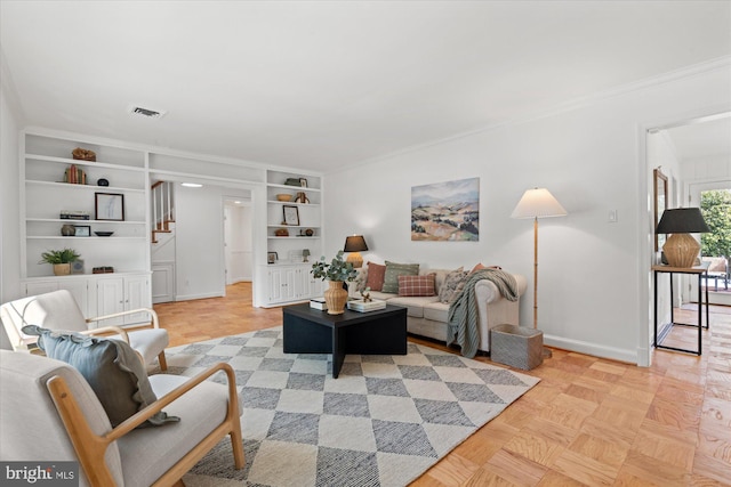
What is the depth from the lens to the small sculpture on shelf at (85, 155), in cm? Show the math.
Edges: (71, 152), (96, 155)
True span across the line of sight ≈ 31.8 cm
Span in pixels = √((96 - 71)² + (155 - 152)²) = 25 px
Focal length ≈ 350 px
Distance = focal length × true span / span in pixels = 350 × 31.8 / 25 = 445.2 cm
